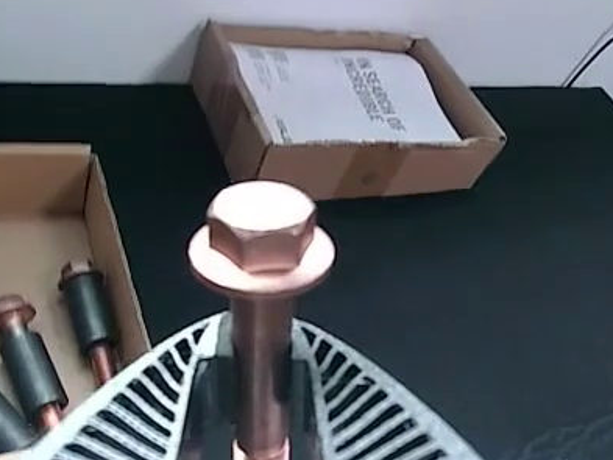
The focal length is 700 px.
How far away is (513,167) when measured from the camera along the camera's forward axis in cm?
55.9

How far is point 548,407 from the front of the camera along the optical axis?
1.331 feet

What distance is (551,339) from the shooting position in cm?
44.5

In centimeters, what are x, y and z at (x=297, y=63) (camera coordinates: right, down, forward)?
(-0.6, -11.3, 48.0)

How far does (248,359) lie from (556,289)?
1.326ft

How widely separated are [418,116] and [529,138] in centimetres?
15.8

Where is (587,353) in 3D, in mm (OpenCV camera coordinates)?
(181, 79, 448)

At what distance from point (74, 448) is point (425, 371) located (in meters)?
0.318

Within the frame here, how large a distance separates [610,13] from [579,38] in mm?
32

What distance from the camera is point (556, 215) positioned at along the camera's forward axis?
1.759 ft

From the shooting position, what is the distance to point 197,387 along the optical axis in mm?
110

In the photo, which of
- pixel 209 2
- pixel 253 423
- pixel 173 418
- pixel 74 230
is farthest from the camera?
pixel 209 2

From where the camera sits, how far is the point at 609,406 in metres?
0.423

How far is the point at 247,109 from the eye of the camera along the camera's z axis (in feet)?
1.344

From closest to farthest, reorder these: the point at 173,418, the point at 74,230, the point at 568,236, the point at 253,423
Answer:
1. the point at 173,418
2. the point at 253,423
3. the point at 74,230
4. the point at 568,236

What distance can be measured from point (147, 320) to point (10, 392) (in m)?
0.072

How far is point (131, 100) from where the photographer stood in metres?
0.457

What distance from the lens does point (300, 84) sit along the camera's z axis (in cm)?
46.5

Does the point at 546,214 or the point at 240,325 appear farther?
the point at 546,214

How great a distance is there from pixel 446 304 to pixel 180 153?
0.624ft

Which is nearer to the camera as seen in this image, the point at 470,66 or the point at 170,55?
the point at 170,55

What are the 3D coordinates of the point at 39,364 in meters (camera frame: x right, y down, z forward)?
(-0.113, 0.057, 0.303)

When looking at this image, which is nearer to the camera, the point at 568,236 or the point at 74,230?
the point at 74,230
